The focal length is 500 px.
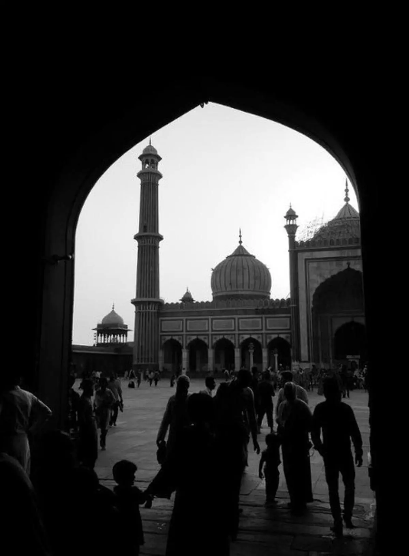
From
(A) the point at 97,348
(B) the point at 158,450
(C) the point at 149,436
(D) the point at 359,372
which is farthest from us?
(A) the point at 97,348

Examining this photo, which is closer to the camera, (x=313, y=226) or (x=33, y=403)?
(x=33, y=403)

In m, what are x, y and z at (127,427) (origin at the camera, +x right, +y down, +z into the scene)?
(-1.58, 3.08, 10.22)

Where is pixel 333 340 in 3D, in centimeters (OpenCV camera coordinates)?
(769, 373, 2950)

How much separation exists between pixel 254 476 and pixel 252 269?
34661 mm

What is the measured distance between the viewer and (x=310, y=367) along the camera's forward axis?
26938mm

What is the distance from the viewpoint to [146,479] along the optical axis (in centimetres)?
569

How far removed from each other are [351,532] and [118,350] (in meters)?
36.9

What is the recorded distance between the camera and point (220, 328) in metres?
34.3

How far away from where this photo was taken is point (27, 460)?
3.73m

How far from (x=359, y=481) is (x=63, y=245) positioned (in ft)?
13.7

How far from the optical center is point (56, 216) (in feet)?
16.4

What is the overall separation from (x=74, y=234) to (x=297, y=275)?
79.8 feet

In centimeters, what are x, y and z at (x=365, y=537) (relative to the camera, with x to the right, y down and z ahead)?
(125, 201, 385)

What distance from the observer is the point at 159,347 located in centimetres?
3406

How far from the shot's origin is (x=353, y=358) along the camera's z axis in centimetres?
2909

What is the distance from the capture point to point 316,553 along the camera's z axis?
3518 millimetres

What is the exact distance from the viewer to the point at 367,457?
23.2 feet

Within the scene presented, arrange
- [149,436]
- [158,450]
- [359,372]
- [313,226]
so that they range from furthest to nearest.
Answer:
[313,226], [359,372], [149,436], [158,450]

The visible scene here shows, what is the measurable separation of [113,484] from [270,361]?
96.3 ft

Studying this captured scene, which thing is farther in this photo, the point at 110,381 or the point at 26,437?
the point at 110,381

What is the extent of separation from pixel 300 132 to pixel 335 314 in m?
25.6

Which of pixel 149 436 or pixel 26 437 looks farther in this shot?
pixel 149 436
